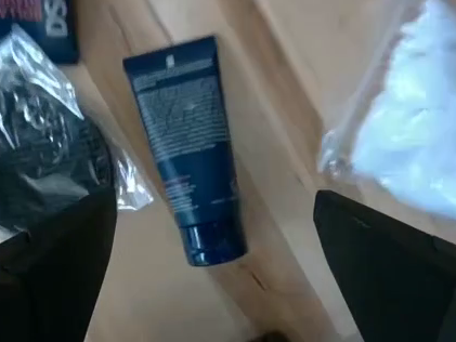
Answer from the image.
Q1. What's the camera depth reading for the dark blue tube?
A. 15.4 centimeters
B. 10.5 centimeters
A1. A. 15.4 centimeters

Q2. Give me the width of the dark blue tube, please.
A. 0.8 centimeters
B. 3.5 centimeters
C. 0.4 centimeters
D. 1.7 centimeters
A2. B. 3.5 centimeters

Q3. Looking at this photo, what's the depth of the white packet?
A. 15.2 centimeters
B. 28.7 centimeters
C. 53.9 centimeters
D. 101.5 centimeters
A3. A. 15.2 centimeters

Q4. The dark blue tube: how long?
A. 10.2 centimeters
B. 5.2 centimeters
A4. A. 10.2 centimeters

